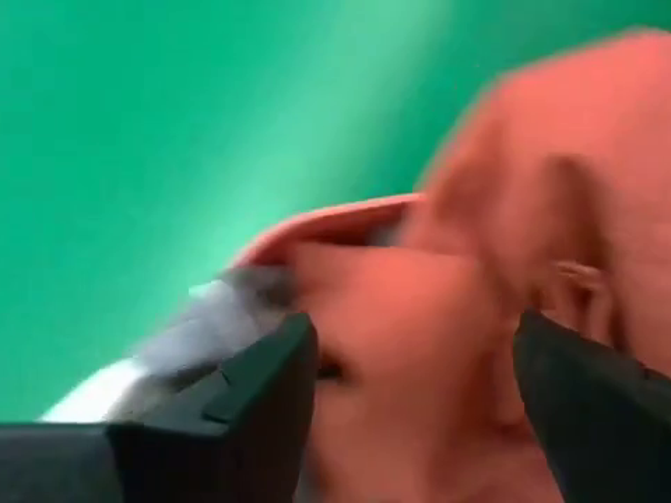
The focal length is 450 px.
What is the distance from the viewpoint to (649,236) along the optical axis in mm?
113

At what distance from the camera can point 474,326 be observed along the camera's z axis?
5.42 inches

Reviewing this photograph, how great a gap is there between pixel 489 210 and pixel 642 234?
1.77 inches

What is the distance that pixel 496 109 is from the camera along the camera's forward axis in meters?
0.149

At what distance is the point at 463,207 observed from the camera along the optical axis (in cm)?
15.0

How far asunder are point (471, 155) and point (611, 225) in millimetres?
50

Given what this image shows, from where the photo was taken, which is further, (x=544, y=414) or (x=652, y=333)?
(x=652, y=333)

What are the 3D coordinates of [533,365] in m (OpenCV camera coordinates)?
(0.041, 0.023, 0.089)

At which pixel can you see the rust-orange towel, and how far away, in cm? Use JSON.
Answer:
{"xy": [592, 210], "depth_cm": 12.4}

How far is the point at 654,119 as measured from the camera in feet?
0.391

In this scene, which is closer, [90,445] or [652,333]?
[90,445]

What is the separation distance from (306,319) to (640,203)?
0.094m

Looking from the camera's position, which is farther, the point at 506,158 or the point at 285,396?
the point at 506,158

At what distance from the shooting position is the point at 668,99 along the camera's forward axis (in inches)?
4.70

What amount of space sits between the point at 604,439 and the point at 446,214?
9.6cm

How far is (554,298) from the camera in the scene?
0.133m

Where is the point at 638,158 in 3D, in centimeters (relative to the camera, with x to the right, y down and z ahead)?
(8.4, -2.6, 11.8)

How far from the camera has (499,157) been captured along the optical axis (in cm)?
14.5
